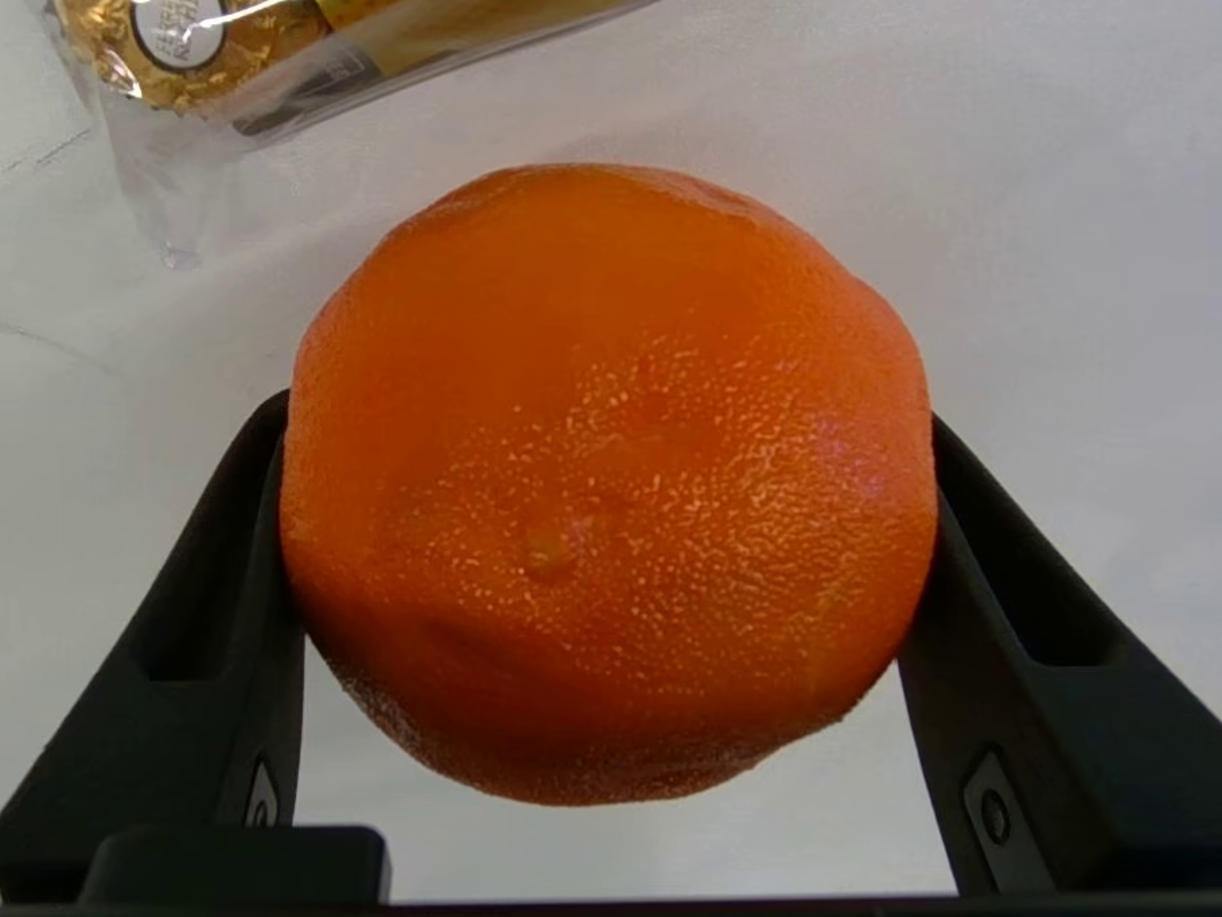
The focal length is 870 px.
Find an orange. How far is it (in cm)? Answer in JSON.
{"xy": [604, 488], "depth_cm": 7.1}
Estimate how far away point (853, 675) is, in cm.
7.8
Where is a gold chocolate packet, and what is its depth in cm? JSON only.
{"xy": [302, 16], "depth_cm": 9.6}
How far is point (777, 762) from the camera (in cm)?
19.6
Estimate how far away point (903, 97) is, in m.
0.131
